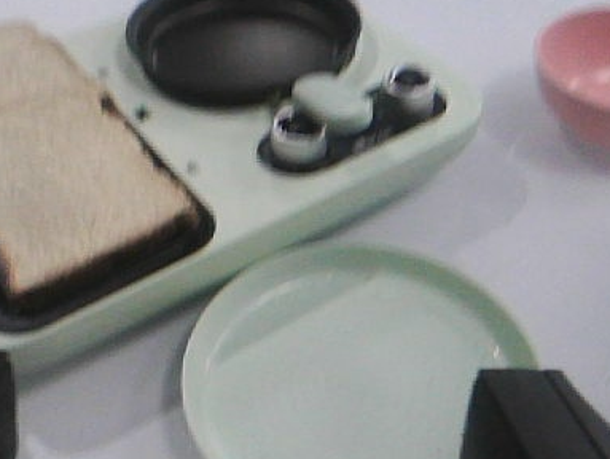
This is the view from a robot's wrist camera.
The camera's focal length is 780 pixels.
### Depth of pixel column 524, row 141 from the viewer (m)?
0.570

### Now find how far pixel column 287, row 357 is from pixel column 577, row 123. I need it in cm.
25.6

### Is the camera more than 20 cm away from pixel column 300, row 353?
yes

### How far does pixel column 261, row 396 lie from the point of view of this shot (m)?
0.417

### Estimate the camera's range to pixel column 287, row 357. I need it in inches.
17.1

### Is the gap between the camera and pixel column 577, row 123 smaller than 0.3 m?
no

